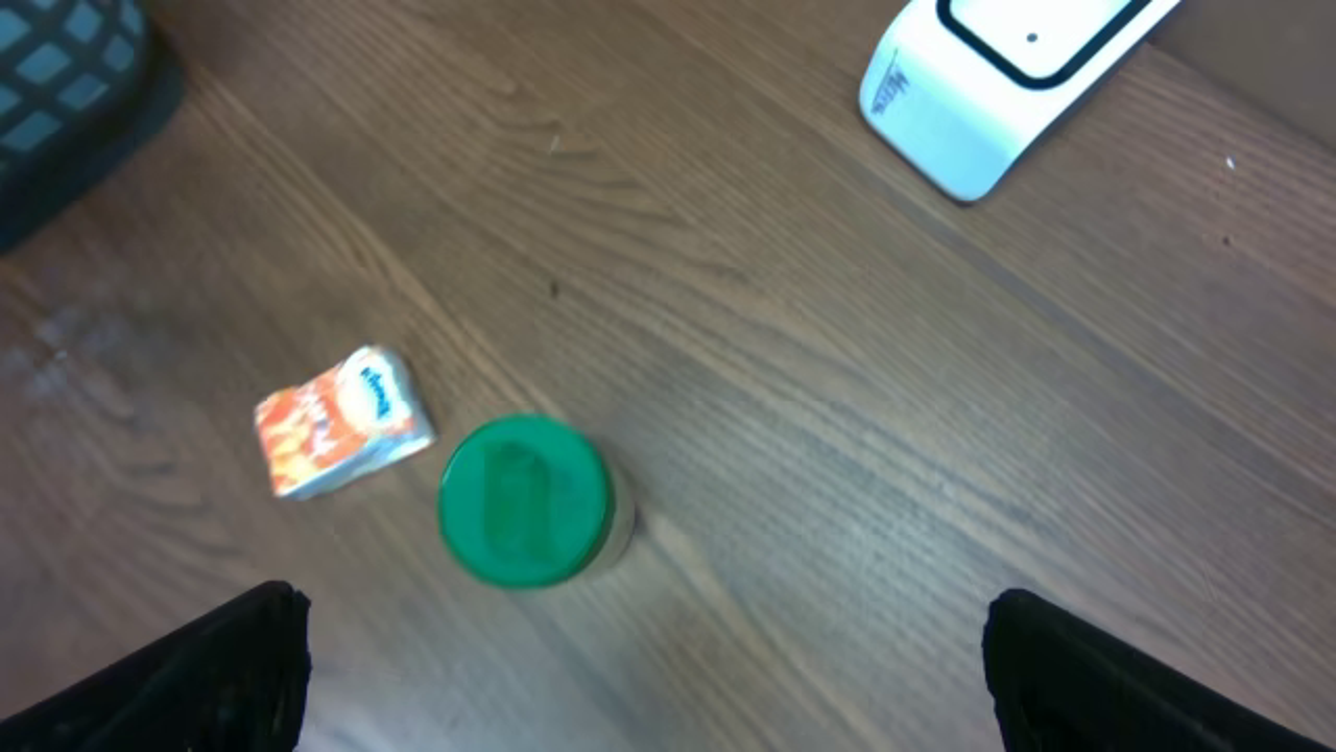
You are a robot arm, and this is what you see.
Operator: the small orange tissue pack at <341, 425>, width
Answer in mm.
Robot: 52
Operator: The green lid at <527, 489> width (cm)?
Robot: 6.6
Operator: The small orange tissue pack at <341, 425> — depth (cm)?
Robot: 32.3
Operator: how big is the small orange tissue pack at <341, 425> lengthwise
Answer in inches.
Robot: 3.1
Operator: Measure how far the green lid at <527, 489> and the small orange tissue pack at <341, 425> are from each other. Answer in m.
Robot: 0.125
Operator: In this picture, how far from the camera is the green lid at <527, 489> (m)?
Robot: 0.254
